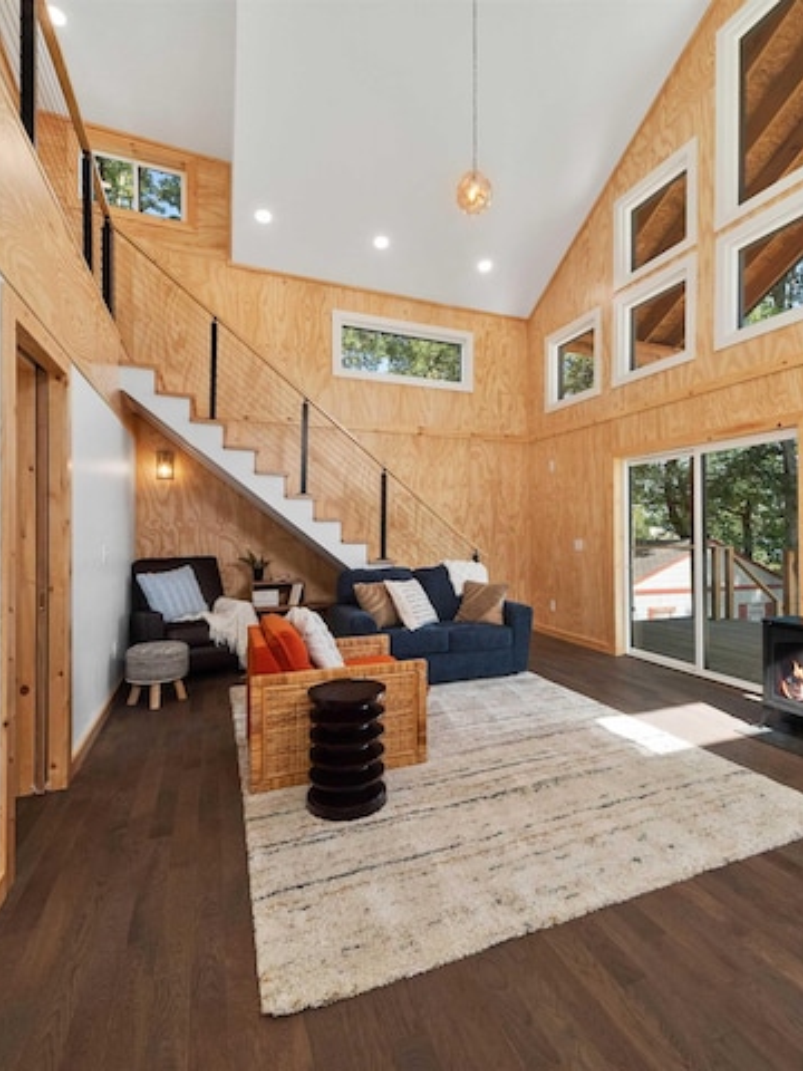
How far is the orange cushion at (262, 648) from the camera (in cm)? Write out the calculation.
Edge pixels: (256, 624), (256, 676)
True size ≈ 29.3 cm
Size in the image = 676 - 624 = 52 px
Focal length ≈ 560 px
Depth = focal length * true size / size in the image = 560 * 29.3 / 52 = 315.5 cm
